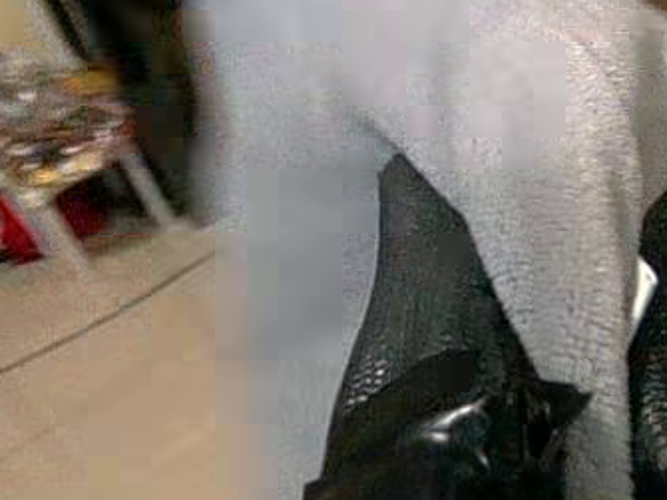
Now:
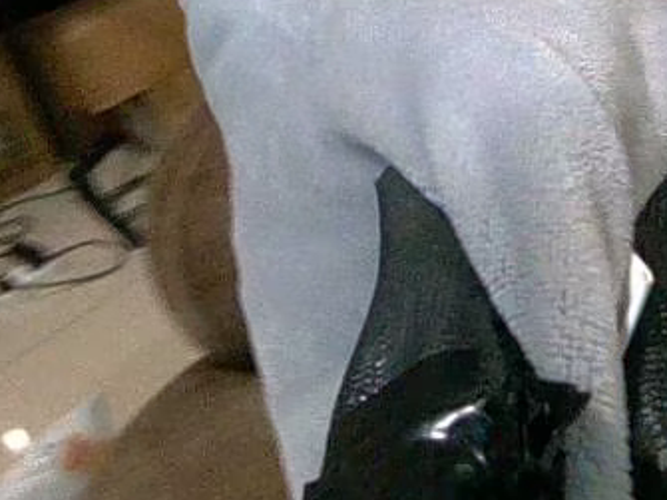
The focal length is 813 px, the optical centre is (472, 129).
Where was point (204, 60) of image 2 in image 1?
moved
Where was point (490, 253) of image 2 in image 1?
moved
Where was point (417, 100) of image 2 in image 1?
moved
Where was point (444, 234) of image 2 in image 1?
on the gripper
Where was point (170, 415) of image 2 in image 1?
hidden
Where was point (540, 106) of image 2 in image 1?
moved
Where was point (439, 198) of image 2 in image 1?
moved
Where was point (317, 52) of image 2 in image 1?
moved
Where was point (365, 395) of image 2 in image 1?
on the gripper
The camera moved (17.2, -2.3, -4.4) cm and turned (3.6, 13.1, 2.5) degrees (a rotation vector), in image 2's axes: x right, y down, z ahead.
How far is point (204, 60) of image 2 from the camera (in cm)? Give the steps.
In image 1: it moved, so can't triangulate
Estimated depth ≈ 13.8 cm
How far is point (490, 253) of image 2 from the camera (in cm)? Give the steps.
In image 1: it moved, so can't triangulate
Estimated depth ≈ 6.2 cm
